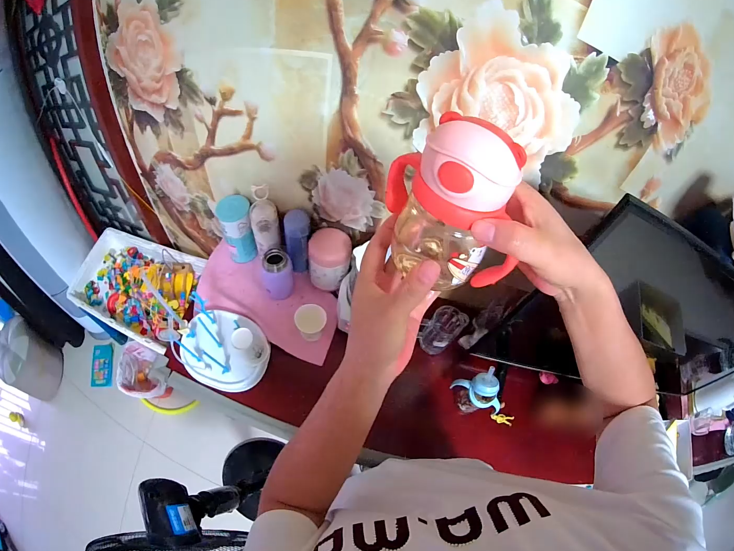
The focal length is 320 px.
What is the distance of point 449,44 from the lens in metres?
0.374

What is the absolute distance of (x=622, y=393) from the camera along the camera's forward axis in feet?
0.740

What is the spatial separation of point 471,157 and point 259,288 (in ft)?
2.448

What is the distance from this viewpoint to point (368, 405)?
274 millimetres

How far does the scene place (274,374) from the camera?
2.417ft

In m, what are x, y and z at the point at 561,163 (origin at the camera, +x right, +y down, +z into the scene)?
(0.344, -0.201, 0.473)

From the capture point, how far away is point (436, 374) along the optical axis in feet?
2.547

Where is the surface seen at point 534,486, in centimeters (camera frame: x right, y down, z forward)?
(14.4, 18.9, 21.1)

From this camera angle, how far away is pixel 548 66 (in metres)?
0.345

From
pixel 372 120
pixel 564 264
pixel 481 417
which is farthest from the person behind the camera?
pixel 481 417

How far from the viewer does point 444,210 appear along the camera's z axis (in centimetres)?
20.0

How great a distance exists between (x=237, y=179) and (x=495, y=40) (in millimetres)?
645

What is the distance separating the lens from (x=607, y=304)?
0.699 ft

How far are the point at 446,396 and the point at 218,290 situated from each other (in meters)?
0.646

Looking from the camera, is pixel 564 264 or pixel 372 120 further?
pixel 372 120

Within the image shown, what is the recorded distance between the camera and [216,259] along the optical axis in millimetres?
825

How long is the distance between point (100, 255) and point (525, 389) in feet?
5.543

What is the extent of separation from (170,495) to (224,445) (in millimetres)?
777

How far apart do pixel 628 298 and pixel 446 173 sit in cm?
106.3

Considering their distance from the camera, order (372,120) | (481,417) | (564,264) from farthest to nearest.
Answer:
(481,417) → (372,120) → (564,264)

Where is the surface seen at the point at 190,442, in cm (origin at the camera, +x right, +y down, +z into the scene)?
(-75.1, 69.0, 106.5)
